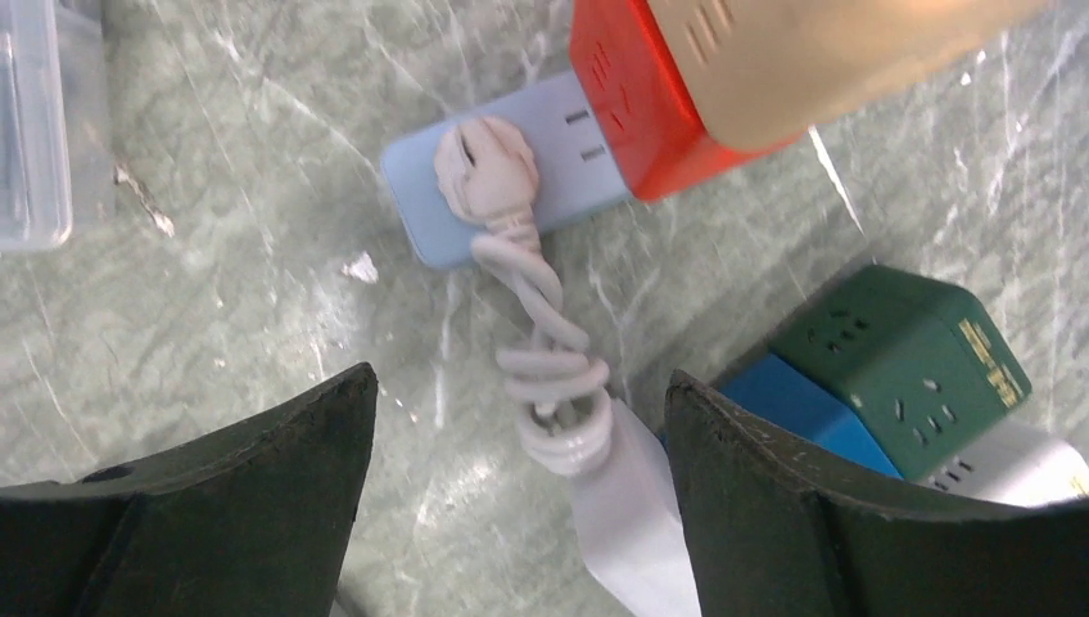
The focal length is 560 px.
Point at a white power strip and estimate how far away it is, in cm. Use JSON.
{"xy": [1019, 468], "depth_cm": 20.3}
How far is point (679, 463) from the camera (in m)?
0.13
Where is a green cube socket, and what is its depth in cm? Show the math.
Pixel: (898, 343)
Edges: (853, 409), (977, 300)
Apparent size = √((977 - 853)² + (409 - 300)²) = 165 px
True size ≈ 5.6 cm
Depth = focal length · true size / apparent size = 560 · 5.6 / 165 = 19.0 cm
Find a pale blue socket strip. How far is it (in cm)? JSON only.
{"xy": [583, 187], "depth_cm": 18.0}
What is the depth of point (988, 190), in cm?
24.3
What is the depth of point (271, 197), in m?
0.20
